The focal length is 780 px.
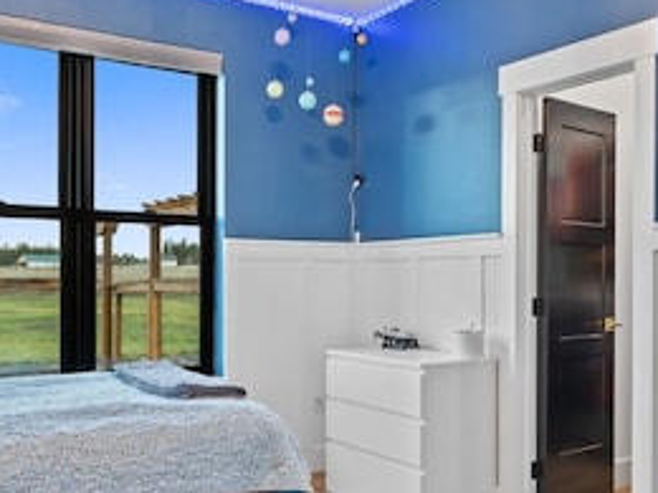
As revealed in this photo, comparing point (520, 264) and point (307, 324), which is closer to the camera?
point (520, 264)

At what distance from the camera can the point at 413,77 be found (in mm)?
4518

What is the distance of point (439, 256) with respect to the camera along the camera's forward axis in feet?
14.0

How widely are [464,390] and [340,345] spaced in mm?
1175

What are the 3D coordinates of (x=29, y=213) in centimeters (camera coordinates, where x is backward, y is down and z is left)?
(-404, -16, 153)

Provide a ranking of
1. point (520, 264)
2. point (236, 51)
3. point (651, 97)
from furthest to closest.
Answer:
point (236, 51) > point (520, 264) > point (651, 97)

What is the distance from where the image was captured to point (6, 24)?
3.88 metres

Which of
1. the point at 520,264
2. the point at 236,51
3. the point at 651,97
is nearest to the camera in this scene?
the point at 651,97

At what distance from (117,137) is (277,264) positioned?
1.12 metres

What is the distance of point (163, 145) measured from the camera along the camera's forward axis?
4.48m

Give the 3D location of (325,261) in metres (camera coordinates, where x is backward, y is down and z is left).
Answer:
(-4.75, 0.10, 0.02)

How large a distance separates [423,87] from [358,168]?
0.70m

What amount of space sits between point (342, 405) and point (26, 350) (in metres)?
1.68

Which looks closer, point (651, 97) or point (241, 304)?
point (651, 97)

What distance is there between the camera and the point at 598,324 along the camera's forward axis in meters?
4.16

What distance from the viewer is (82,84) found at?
4.19 metres

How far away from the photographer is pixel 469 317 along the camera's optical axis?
4.04 m

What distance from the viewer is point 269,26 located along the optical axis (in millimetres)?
4660

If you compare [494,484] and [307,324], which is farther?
[307,324]

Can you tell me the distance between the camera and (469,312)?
159 inches

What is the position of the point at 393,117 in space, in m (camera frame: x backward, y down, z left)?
(-4.64, -0.74, -0.38)

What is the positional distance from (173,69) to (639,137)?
248 cm

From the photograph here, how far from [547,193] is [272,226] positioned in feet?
5.24
